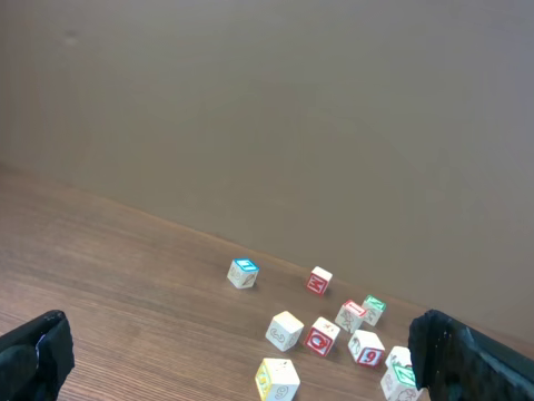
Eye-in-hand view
(1) If the picture were mirrored horizontally, on which side of the pale cream wooden cube near <284, 332> would the green-faced cube near <373, 305> show up, left or right?
Solution: left
(2) Poking the pale cream wooden cube near <284, 332> so it drifts toward the green-faced cube near <373, 305>: left or right side, as the camera sees it?
Solution: left
